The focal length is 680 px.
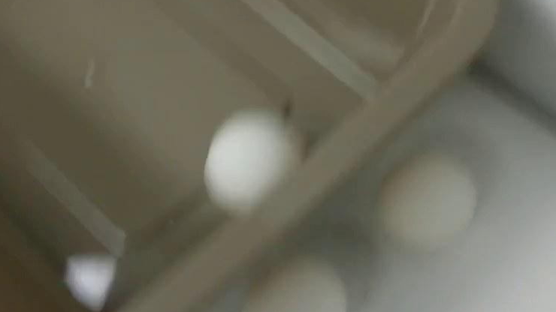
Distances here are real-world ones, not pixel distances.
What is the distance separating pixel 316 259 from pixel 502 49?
0.134 meters

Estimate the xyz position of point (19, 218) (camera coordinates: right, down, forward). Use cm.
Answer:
(-11.7, 2.9, 33.4)

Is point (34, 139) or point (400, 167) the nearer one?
point (400, 167)

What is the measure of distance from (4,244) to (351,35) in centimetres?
18.8

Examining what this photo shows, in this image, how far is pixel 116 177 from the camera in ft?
1.099

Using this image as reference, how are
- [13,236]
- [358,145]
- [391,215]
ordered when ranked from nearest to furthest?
[358,145] → [391,215] → [13,236]

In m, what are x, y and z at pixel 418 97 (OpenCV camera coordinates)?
(0.049, -0.021, 0.236)

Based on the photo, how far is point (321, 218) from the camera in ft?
1.045

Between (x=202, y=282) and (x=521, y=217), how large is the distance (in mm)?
165

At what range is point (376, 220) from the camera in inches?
12.38

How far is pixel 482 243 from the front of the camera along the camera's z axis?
0.303 meters

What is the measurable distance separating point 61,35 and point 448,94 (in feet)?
0.672

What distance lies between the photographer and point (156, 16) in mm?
376

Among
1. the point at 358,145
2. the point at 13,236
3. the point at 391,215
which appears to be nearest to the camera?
the point at 358,145

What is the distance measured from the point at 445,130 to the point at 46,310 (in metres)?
0.198

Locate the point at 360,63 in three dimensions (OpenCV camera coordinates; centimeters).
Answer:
(4.1, -4.6, 33.8)

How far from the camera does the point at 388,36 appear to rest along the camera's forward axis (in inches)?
12.47

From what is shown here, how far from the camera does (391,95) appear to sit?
23.6cm

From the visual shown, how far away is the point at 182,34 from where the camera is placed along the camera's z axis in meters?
0.367

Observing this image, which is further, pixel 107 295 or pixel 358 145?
pixel 107 295

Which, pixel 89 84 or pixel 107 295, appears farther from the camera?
pixel 89 84

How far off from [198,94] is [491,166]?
0.487ft

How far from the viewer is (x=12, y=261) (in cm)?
32.2
